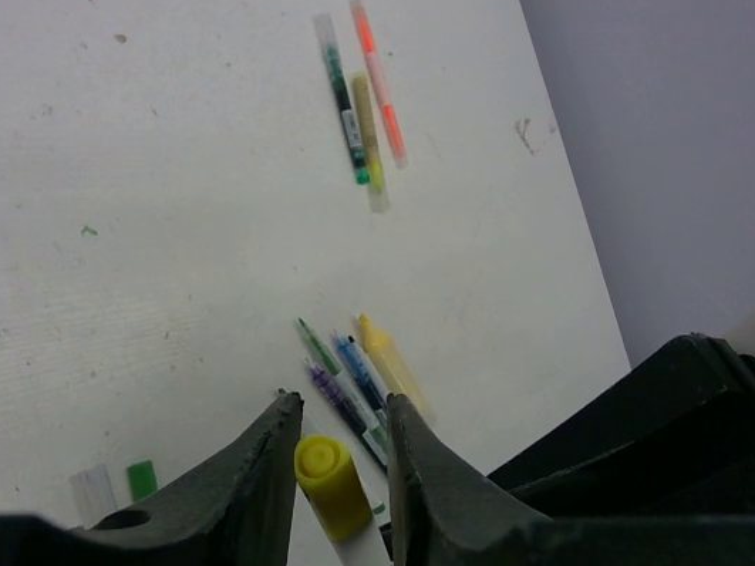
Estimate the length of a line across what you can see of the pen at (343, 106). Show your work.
Physical span ≈ 14.7 cm
Edge pixels: (320, 14), (363, 184)
Span in the image = √((363 − 320)² + (184 − 14)²) = 175 px
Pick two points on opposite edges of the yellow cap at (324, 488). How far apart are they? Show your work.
Physical span ≈ 1.2 cm
Edge pixels: (306, 495), (358, 476)
Span in the image = √((358 − 306)² + (495 − 476)²) = 55 px
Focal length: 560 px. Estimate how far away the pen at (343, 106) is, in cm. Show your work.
Distance from the camera = focal length × physical span / span in the image = 560 × 14.7 / 175 = 47.0 cm
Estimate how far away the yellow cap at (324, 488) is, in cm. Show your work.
Distance from the camera = focal length × physical span / span in the image = 560 × 1.2 / 55 = 12.2 cm
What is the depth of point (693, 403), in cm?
14.9
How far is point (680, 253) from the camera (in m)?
0.673
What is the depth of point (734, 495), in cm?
13.9
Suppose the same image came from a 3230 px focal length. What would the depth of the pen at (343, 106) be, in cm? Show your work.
Distance from the camera = focal length × physical span / span in the image = 3230 × 14.7 / 175 = 271.3 cm
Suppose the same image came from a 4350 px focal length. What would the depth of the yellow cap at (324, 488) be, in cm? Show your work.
Distance from the camera = focal length × physical span / span in the image = 4350 × 1.2 / 55 = 94.9 cm
